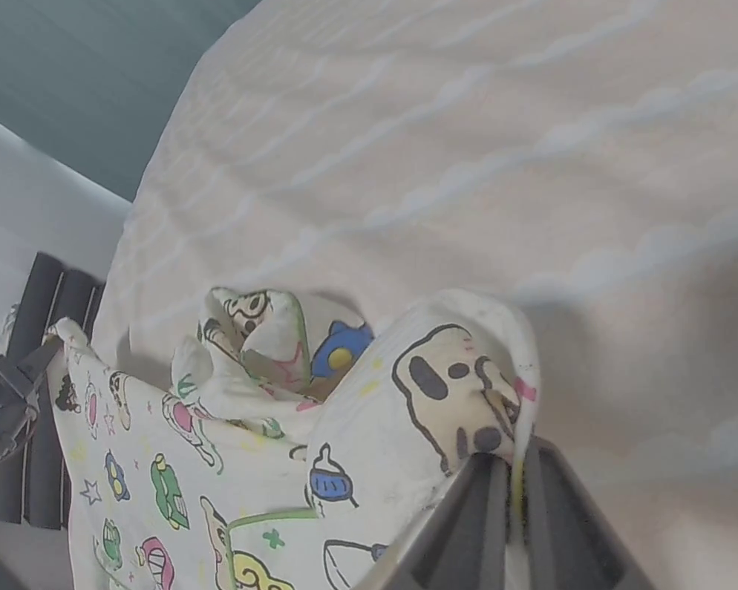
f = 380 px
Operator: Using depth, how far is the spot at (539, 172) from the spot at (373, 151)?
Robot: about 131 millimetres
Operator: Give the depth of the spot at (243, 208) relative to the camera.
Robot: about 360 millimetres
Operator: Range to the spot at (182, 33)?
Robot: about 1289 millimetres
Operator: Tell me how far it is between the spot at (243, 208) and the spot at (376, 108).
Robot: about 157 millimetres
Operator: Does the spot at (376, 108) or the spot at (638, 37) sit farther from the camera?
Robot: the spot at (376, 108)
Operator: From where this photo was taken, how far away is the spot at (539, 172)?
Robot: about 164 millimetres
